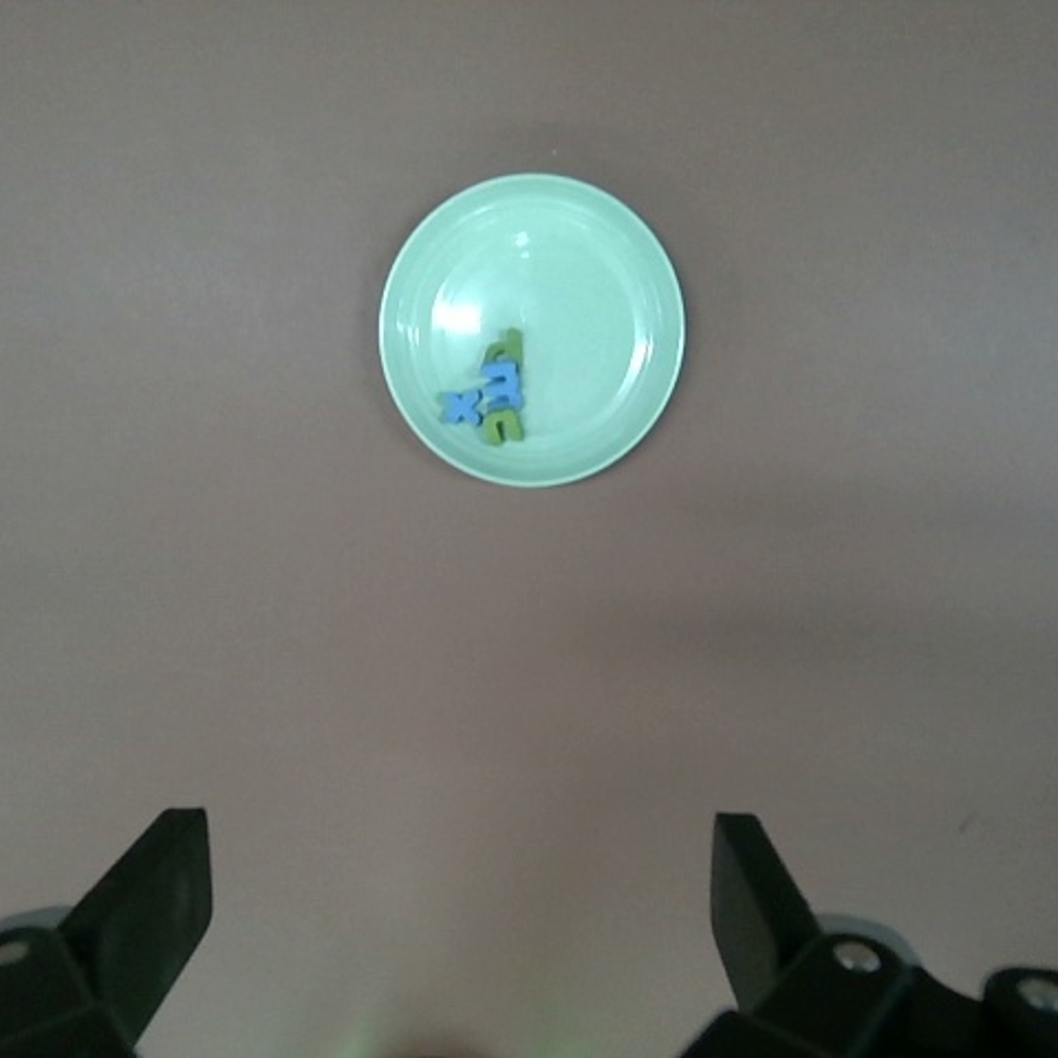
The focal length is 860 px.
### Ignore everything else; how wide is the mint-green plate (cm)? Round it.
20 cm

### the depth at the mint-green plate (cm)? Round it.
57 cm

